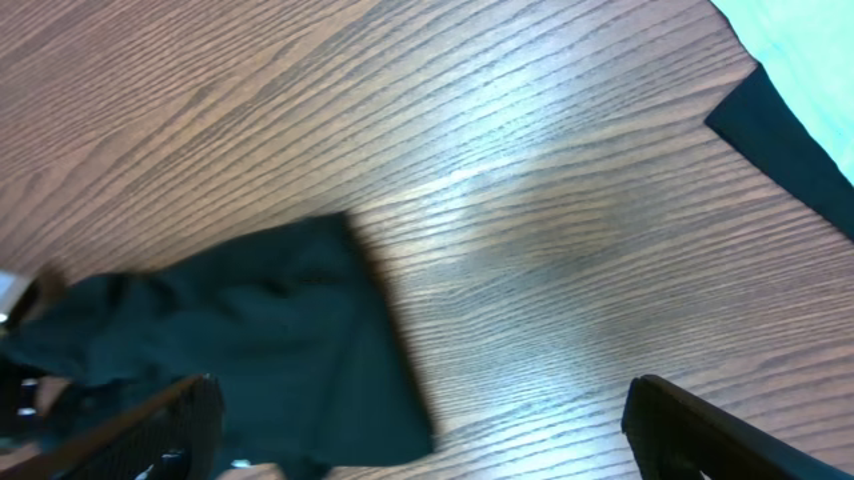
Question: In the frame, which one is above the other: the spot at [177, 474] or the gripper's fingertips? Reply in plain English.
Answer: The gripper's fingertips appear above the spot at [177, 474] in the frame.

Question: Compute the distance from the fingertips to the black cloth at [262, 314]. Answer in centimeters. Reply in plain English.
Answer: Roughly 24.0cm.

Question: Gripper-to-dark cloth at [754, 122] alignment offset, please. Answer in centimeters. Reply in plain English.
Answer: Needs 17.8cm to the right and 3.2cm up to point at the dark cloth at [754, 122].

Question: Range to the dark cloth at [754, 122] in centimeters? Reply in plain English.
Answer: It's about 23.1cm away.

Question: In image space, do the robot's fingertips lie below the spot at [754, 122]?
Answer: Yes.

